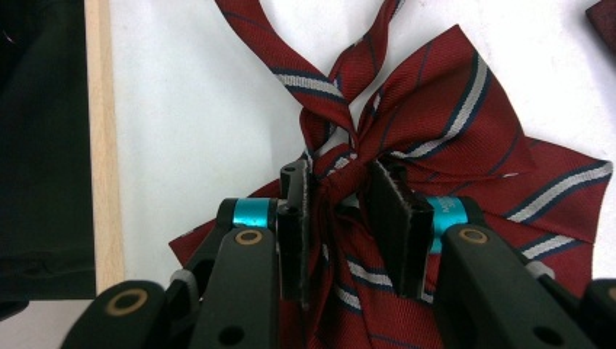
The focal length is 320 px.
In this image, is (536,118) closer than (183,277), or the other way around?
(183,277)

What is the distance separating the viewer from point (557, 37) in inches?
4.61

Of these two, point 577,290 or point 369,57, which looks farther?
point 369,57

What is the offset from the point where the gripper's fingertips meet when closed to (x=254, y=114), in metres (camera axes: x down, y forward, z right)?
(-0.030, 0.010, -0.029)

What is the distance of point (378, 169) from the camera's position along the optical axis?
0.094 metres

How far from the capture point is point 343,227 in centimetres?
10.2

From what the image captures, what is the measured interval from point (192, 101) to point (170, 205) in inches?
1.63

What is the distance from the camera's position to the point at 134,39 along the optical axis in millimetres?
124

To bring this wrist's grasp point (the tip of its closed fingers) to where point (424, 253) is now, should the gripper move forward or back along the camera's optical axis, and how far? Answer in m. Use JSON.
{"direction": "back", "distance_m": 0.037}

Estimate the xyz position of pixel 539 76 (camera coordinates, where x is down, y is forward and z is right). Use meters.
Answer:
(-0.036, 0.116, 0.086)

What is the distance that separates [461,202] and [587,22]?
9.8 centimetres

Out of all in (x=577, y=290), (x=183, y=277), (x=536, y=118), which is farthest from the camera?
(x=536, y=118)

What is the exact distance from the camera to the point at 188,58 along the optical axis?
0.122m

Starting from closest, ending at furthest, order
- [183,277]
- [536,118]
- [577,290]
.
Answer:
[183,277] → [577,290] → [536,118]

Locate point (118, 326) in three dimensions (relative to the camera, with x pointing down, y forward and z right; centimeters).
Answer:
(2.3, 4.8, -2.9)

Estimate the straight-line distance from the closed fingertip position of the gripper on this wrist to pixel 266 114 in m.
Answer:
0.040

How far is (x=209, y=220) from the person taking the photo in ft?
0.380

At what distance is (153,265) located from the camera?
0.395ft

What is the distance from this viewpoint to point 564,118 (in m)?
0.114

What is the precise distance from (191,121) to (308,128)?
5.2cm

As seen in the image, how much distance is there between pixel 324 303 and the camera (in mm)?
95

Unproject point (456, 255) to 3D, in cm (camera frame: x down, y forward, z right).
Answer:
(1.6, 6.3, 3.0)

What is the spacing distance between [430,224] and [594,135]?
89 mm

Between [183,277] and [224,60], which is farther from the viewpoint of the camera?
[224,60]

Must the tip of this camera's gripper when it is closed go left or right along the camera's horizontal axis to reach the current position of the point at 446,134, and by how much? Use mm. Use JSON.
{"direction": "right", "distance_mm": 36}

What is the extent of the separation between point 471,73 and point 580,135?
2.28 inches

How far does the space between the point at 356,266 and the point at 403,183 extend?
31 mm
